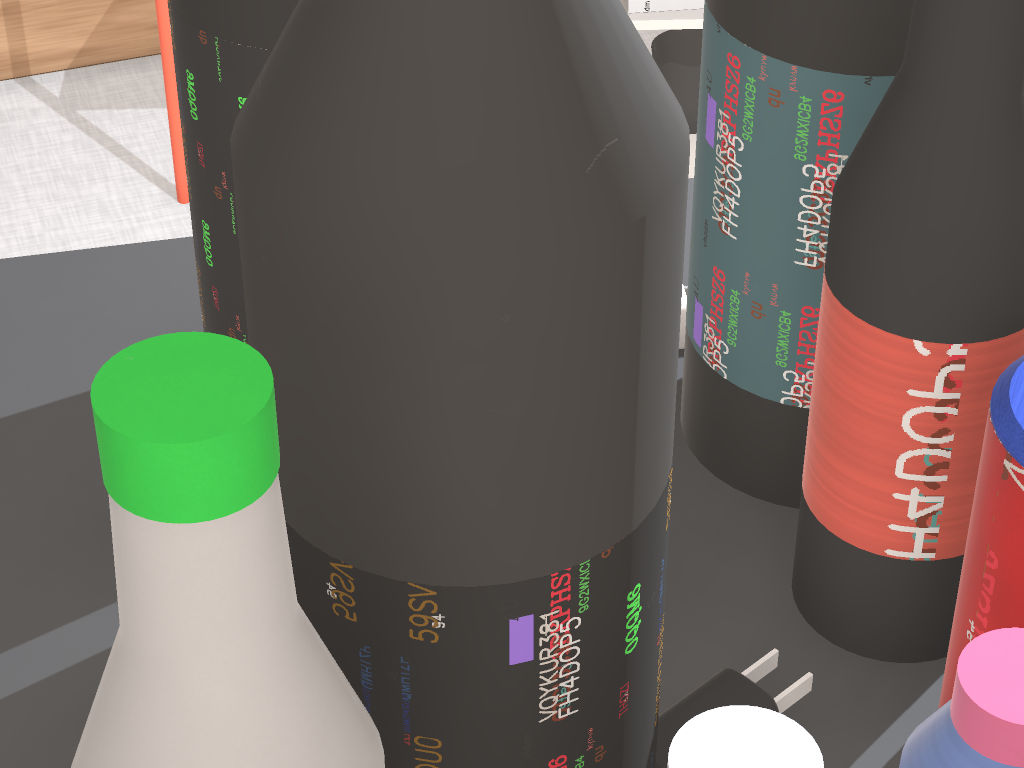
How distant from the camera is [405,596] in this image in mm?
441

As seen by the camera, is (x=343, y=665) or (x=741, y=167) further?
(x=741, y=167)

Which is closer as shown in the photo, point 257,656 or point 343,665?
point 257,656

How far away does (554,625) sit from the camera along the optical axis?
45.0 centimetres

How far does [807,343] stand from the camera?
65.2 centimetres

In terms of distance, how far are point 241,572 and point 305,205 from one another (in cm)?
6.8

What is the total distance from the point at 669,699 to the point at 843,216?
0.150 meters

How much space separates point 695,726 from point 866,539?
7.52 inches

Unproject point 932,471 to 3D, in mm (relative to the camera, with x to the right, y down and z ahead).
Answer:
(113, 23, 593)

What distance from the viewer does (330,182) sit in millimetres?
394

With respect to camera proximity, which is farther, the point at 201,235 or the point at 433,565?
the point at 201,235

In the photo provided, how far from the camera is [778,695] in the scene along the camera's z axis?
2.006 ft

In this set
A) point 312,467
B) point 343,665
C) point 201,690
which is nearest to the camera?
point 201,690

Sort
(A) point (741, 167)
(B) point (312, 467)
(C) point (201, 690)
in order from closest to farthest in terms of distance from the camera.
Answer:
(C) point (201, 690) → (B) point (312, 467) → (A) point (741, 167)

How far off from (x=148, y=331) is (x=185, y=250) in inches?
1.95

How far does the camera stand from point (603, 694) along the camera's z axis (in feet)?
1.549

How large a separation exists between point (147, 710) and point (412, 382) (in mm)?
76

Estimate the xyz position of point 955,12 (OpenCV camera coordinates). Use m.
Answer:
(0.106, -0.088, 0.527)

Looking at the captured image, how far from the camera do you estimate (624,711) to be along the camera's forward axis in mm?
483

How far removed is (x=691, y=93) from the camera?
8.266 feet

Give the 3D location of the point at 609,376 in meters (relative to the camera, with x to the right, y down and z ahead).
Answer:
(0.018, -0.001, 0.418)

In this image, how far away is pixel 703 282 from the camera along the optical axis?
670 mm

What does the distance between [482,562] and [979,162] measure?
0.610ft
